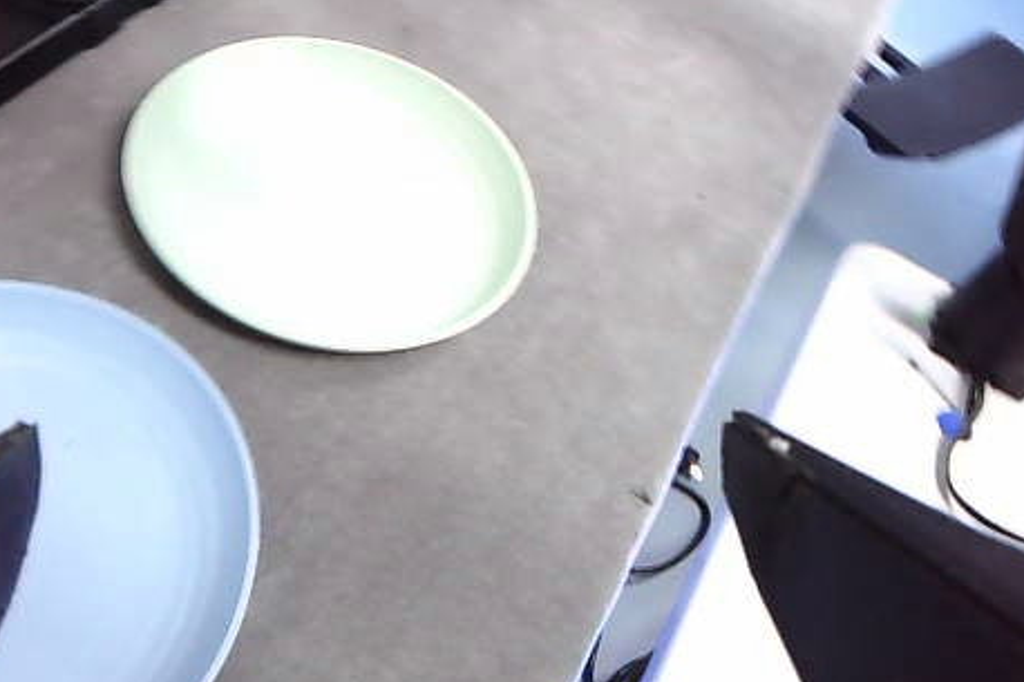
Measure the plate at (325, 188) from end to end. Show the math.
Actual size ≈ 20.5 cm
Edge pixels: (128, 127), (529, 261)
Apparent size = √((529 − 128)² + (261 − 127)²) = 423 px
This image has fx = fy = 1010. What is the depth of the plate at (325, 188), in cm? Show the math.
Distance from the camera = focal length × actual size ÷ apparent size = 1010 × 20.5 ÷ 423 = 48.9 cm
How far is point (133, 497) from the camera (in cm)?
38.5
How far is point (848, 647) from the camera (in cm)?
10.5
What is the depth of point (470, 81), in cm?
59.5
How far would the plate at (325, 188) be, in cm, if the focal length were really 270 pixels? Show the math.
Distance from the camera = focal length × actual size ÷ apparent size = 270 × 20.5 ÷ 423 = 13.1 cm
